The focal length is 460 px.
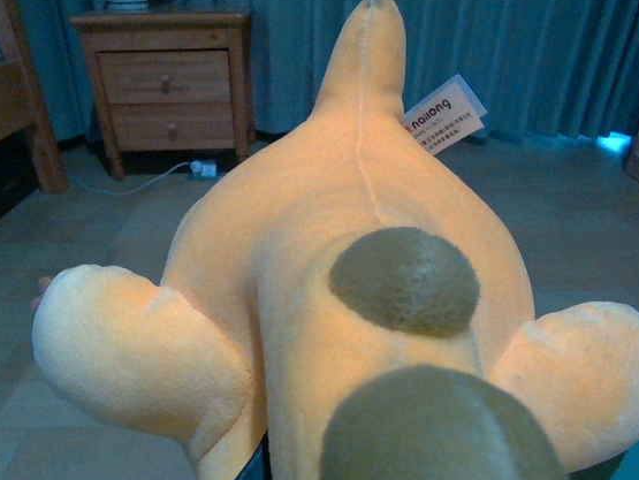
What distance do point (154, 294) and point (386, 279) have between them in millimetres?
84

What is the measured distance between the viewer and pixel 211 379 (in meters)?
0.110

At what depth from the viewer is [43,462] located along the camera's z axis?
0.643 meters

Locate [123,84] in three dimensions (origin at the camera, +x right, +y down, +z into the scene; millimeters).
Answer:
(-563, -447, 1309)

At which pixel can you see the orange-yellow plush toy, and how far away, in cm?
[364, 204], 10.2 cm

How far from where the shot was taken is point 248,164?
0.149 metres

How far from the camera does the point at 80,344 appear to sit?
110 millimetres

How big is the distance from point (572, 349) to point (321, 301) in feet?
0.273

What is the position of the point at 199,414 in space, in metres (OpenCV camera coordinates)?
(-0.030, 0.044, 0.112)

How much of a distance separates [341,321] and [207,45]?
1368 mm

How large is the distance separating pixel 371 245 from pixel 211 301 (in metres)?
0.068

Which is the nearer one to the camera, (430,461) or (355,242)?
(430,461)

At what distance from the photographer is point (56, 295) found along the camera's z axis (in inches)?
4.66

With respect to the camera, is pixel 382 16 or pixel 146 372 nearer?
pixel 146 372

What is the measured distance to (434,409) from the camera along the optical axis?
0.046 metres

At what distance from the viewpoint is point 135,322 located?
0.370 ft

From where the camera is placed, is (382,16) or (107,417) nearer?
(107,417)

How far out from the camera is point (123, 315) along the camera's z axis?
0.372 ft
